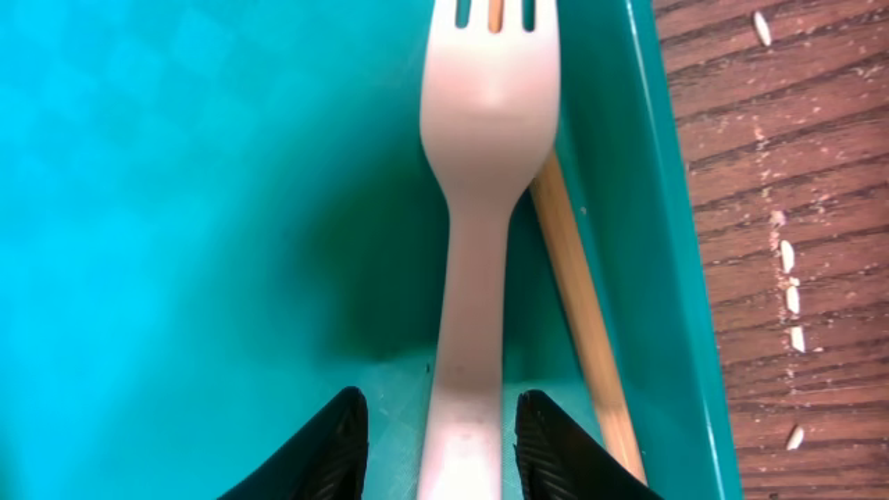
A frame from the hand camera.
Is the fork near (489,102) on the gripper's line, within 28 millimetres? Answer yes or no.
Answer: no
